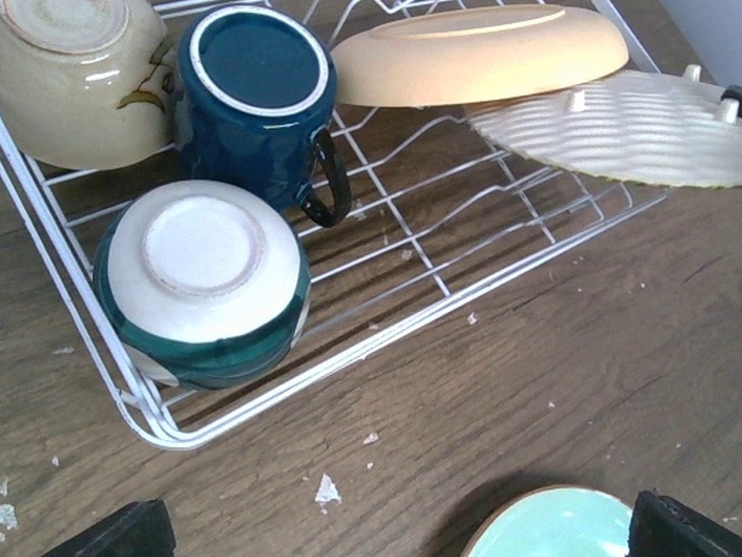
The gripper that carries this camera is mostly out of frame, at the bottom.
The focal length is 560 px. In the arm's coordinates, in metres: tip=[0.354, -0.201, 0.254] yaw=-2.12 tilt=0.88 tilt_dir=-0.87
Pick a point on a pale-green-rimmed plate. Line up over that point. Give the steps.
Pale-green-rimmed plate: pixel (641, 128)
Going straight down, the gripper lands at: (246, 547)
Offset right in the picture ≈ 0.140 m
Offset up in the picture ≈ 0.176 m
Picture right, in the arm's axes = (cos(yaw), sin(yaw)) = (cos(-2.12), sin(-2.12)) = (-0.522, -0.853)
Picture up, in the arm's axes = (-sin(yaw), cos(yaw)) = (0.853, -0.522)
Move = offset right × picture right + offset up × picture up = 0.140 × (-0.522, -0.853) + 0.176 × (0.853, -0.522) = (0.077, -0.211) m
New position = tip + move = (0.354, -0.201) + (0.077, -0.211) = (0.431, -0.412) m
Length of the move = √(0.077² + (-0.211)²) = 0.225 m
Lined up before moving (within 0.02 m)? 0.225 ≥ 0.02, so no
